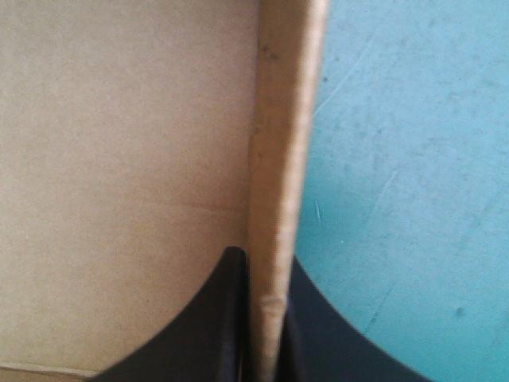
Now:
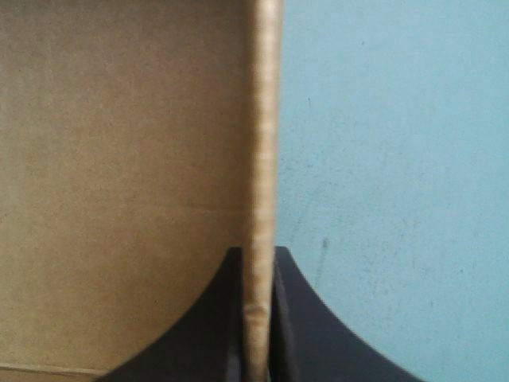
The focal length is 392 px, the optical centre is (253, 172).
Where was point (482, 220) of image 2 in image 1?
out of view
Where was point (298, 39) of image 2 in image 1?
out of view
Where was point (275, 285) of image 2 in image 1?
on the gripper
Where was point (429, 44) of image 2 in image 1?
out of view
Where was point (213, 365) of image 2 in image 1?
on the gripper
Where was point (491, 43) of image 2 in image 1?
out of view
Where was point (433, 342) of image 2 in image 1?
out of view
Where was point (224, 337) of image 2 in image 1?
on the gripper
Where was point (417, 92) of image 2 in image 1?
out of view
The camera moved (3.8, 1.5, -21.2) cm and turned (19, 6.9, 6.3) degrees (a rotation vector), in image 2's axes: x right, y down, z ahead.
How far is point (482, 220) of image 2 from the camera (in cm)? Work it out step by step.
In image 1: out of view, so can't triangulate
Estimated depth ≈ 38.7 cm
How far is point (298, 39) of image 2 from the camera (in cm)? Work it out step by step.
In image 1: out of view, so can't triangulate
Estimated depth ≈ 41.3 cm
